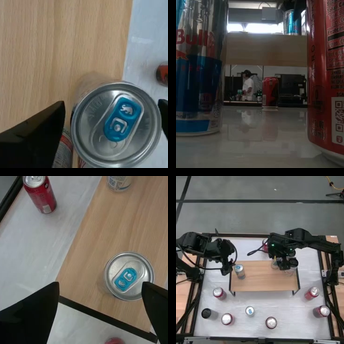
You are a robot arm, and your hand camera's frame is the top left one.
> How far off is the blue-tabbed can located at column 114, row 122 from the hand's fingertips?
approx 2.5 cm
